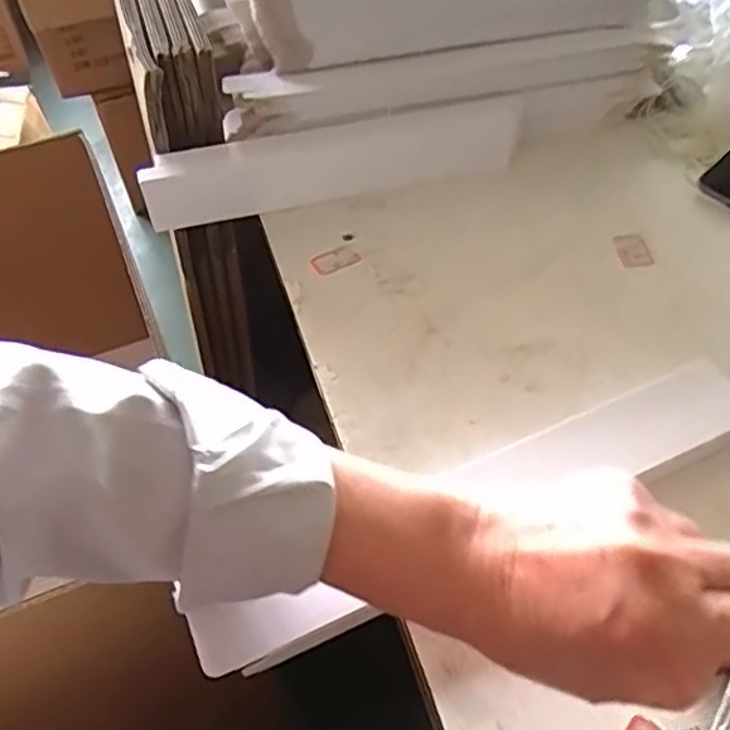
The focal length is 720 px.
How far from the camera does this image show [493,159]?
61.1 cm

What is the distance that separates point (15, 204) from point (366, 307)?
64.3 cm

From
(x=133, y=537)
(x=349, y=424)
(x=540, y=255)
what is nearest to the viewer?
(x=133, y=537)

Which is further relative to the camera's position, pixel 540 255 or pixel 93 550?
pixel 540 255

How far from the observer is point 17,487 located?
0.275 metres

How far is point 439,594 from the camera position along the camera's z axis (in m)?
0.291

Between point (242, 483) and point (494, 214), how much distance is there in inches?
14.39

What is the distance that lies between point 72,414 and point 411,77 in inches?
17.54

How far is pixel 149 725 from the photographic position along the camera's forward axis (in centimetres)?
70.1

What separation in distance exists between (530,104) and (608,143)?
83 mm

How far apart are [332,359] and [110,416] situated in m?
0.223

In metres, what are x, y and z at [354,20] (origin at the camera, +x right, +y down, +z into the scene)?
(-0.008, -0.275, 0.570)

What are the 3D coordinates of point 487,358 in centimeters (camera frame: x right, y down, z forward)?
(8.2, -0.4, 48.6)

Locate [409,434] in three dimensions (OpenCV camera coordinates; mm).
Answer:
(28, 44, 456)

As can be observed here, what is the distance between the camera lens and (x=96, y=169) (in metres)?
0.840

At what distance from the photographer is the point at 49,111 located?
6.445 ft

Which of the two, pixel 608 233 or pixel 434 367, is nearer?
pixel 434 367

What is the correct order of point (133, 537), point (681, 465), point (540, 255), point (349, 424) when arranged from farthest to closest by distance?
point (540, 255) → point (349, 424) → point (681, 465) → point (133, 537)

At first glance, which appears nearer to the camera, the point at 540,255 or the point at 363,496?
the point at 363,496

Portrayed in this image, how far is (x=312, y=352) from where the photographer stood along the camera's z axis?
49.6cm

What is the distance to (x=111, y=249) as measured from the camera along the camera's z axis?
1.068 m

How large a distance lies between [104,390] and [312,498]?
98mm

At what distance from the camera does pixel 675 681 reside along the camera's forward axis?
0.917 ft
